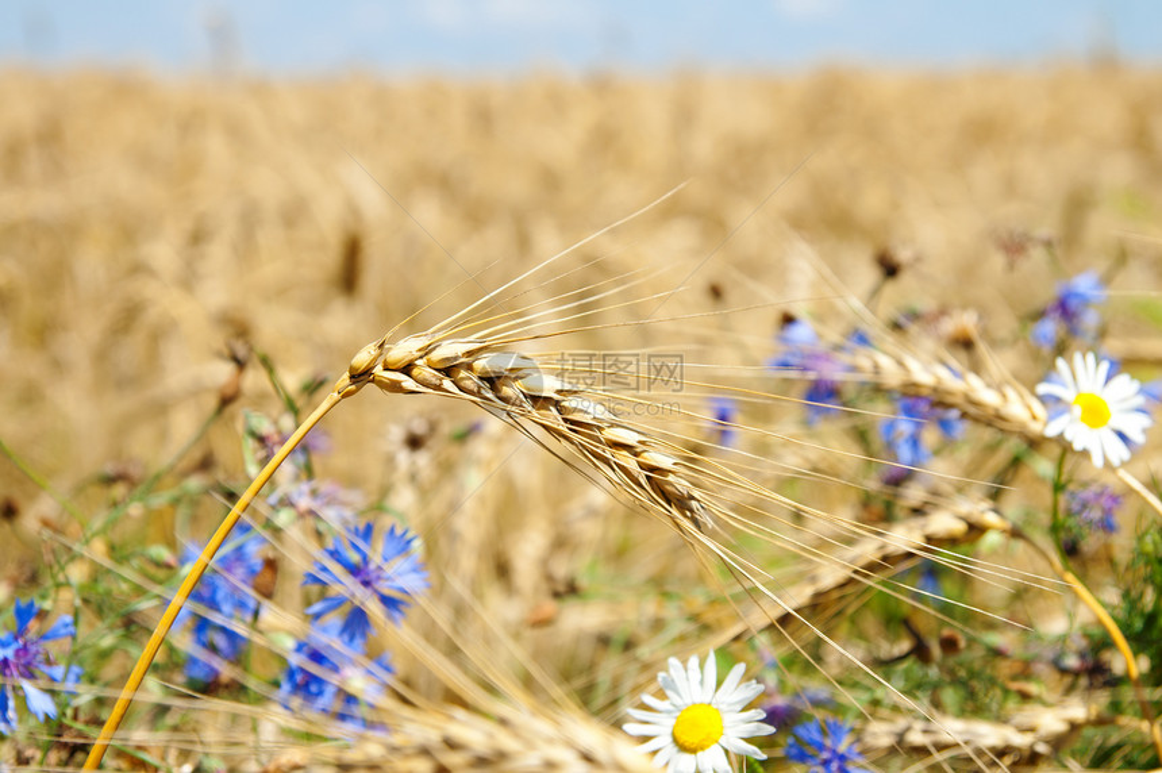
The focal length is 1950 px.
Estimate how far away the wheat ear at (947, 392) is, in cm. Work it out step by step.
Edge pixels: (845, 360), (1046, 418)
Physical span: about 5.5 cm
Span in the image = sqrt((1046 - 845)^2 + (418 - 360)^2) = 209 px
Depth = focal length * physical span / span in the image = 1950 * 5.5 / 209 = 51.3 cm
